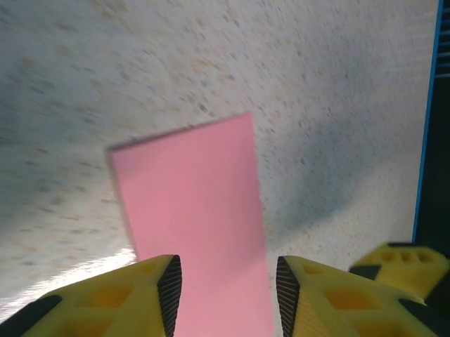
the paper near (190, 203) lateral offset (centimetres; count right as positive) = -2.2
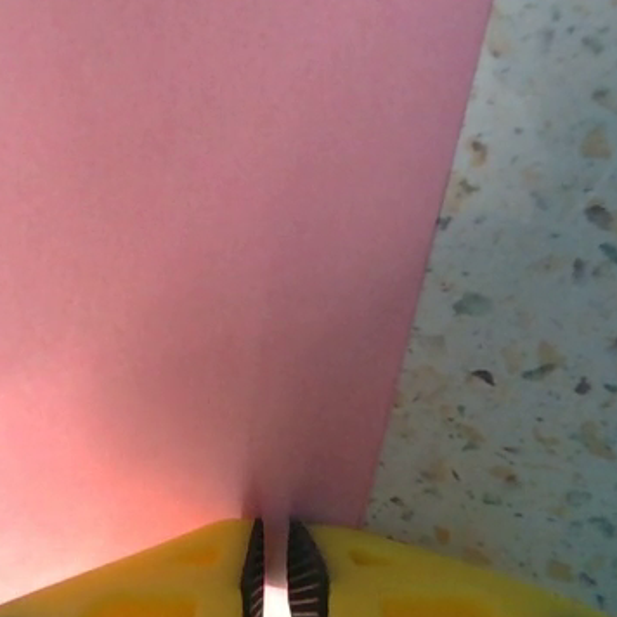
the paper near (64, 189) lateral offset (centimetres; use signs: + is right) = -2.7
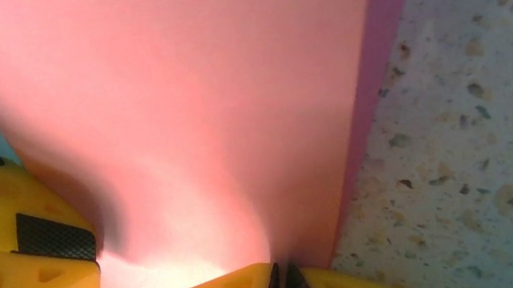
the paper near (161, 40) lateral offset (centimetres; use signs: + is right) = -2.7
